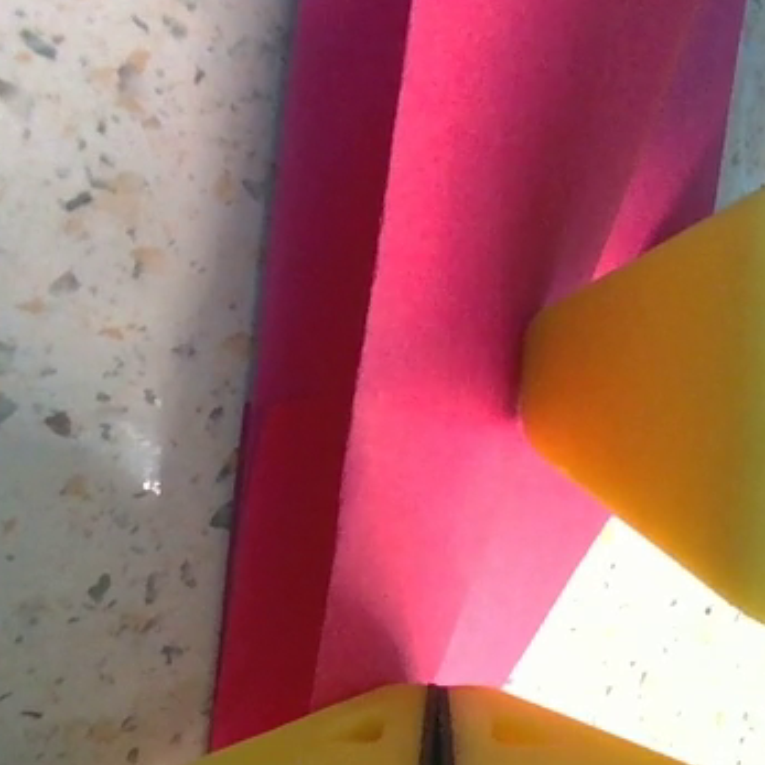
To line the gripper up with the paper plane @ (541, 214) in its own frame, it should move 1.1 centimeters to the right and 4.9 centimeters up.
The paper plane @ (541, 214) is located 5.7 centimeters from the end effector's fingertips.
